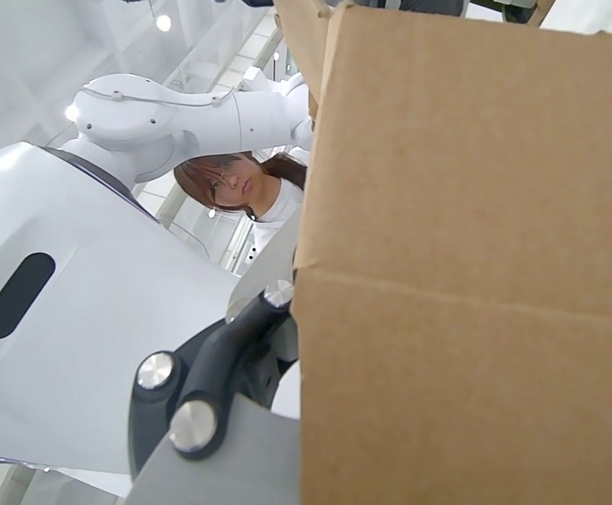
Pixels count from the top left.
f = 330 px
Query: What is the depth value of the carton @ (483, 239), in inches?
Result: 2.3
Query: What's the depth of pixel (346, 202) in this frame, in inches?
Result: 2.5
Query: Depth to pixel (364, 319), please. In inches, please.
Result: 2.2
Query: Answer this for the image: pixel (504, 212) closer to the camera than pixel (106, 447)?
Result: yep
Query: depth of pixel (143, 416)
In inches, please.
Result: 2.8
